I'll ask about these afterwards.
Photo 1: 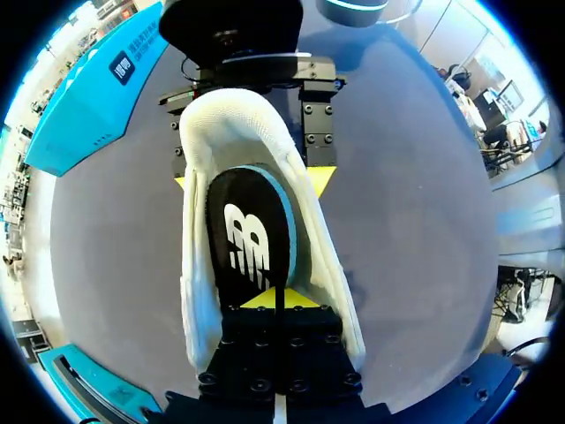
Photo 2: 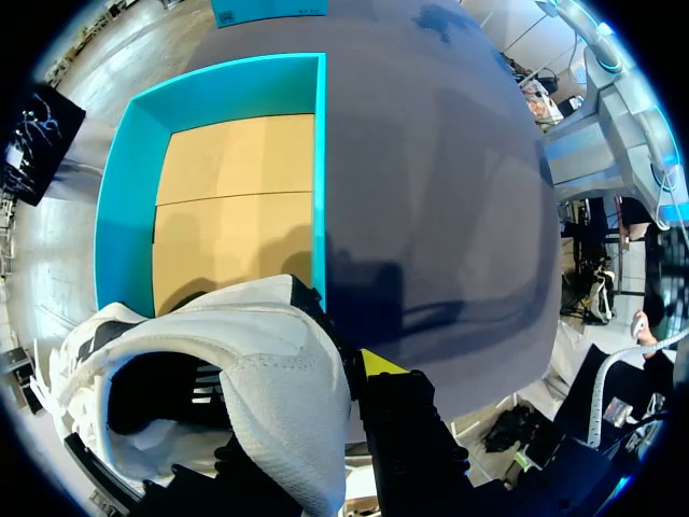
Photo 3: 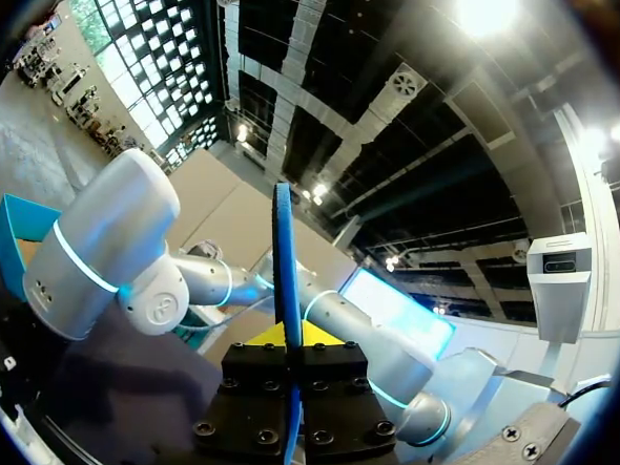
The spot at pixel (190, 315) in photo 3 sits 1559 mm from the camera.
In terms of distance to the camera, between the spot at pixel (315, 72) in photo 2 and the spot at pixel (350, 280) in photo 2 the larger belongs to the spot at pixel (350, 280) in photo 2.
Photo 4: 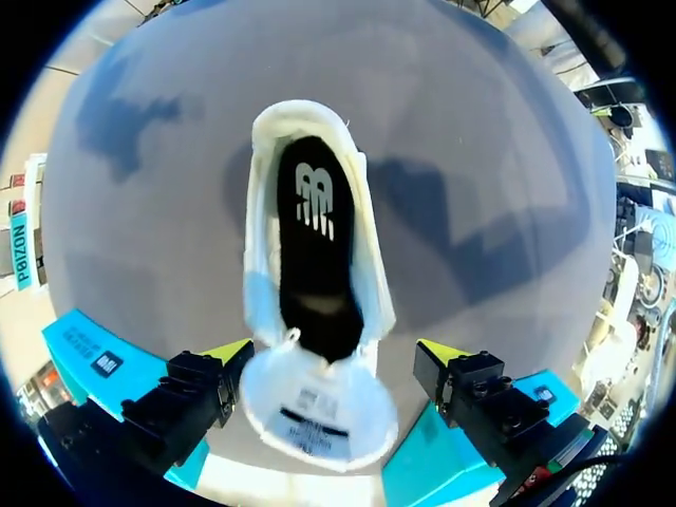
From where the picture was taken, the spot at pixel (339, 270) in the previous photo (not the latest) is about 2165 mm away.
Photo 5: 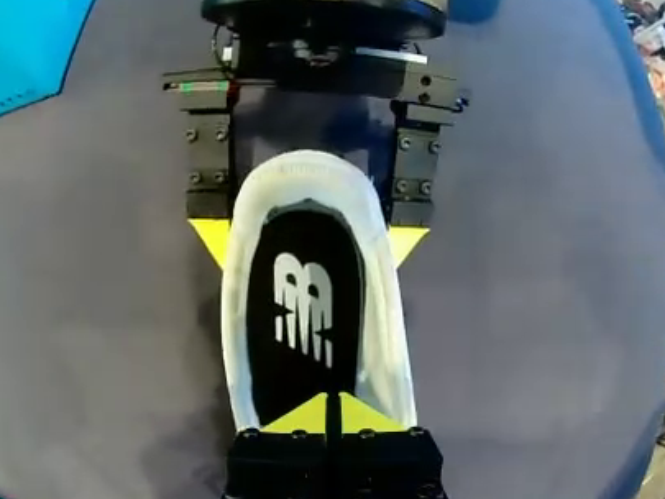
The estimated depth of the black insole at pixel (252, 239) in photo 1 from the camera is 100 mm.
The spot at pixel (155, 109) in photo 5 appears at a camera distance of 211 mm.
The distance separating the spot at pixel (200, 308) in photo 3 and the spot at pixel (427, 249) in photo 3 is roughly 7977 mm.
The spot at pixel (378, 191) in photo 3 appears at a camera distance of 6954 mm.
